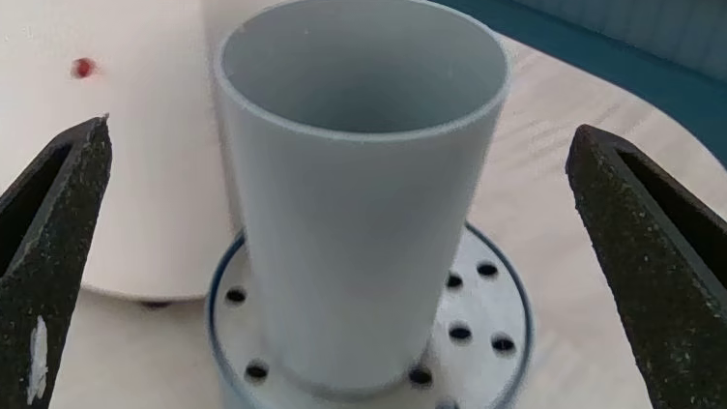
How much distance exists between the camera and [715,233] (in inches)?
4.02

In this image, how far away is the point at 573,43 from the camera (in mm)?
1113

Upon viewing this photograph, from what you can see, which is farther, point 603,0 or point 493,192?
point 603,0

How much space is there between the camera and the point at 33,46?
207 millimetres

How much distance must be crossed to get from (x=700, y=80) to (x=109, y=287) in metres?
1.006

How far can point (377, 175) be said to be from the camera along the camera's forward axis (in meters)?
0.157

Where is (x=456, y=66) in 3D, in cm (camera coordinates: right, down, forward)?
(2.9, -4.4, 20.3)

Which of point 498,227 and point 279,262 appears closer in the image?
point 279,262

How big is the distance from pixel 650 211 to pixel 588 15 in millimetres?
1174

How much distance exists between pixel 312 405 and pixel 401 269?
69mm

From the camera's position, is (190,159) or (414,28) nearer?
(414,28)

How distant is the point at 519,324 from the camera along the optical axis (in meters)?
0.254

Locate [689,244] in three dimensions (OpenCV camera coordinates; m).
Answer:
(0.046, 0.005, 0.097)

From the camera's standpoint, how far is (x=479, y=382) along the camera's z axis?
0.235 meters

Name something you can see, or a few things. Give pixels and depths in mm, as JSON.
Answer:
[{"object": "grey-blue cup", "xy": [358, 196], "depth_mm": 162}, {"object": "round perforated drip tray", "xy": [493, 313], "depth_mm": 257}]

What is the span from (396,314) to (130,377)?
144 mm

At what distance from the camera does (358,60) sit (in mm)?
213

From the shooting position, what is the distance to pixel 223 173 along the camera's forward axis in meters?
0.250
